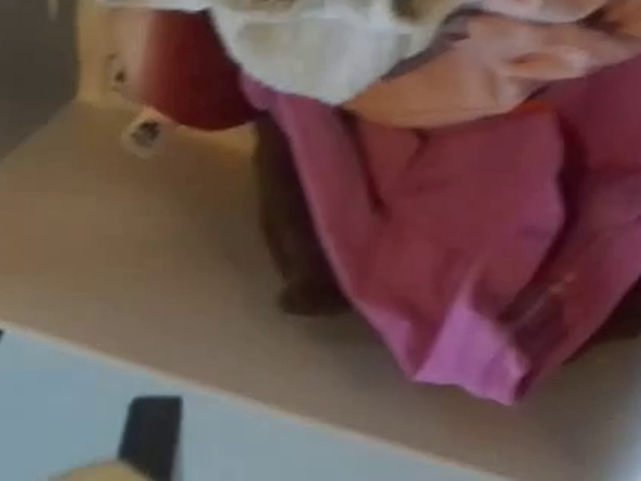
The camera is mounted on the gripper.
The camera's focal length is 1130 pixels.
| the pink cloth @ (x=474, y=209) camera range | 18.7 inches |
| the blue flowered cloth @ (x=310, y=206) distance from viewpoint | Not found |
